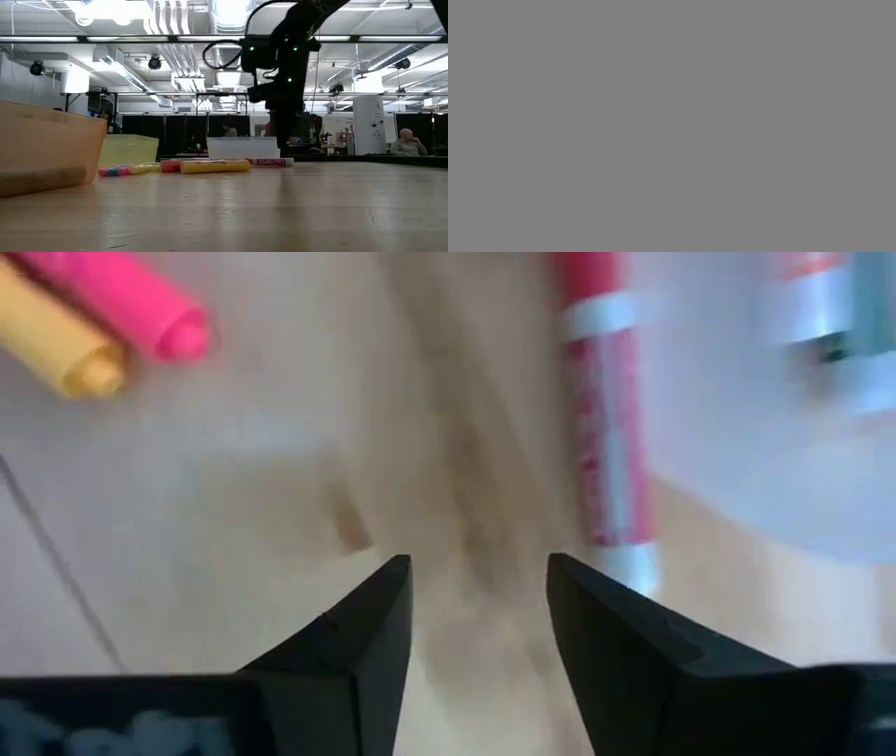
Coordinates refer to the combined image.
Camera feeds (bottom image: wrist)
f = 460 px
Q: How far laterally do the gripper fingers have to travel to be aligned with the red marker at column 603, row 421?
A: 3.8 centimeters to the right
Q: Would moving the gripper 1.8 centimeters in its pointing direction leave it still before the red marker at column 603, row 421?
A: yes
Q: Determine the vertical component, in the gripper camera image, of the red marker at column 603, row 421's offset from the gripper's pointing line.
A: 3.0 centimeters up
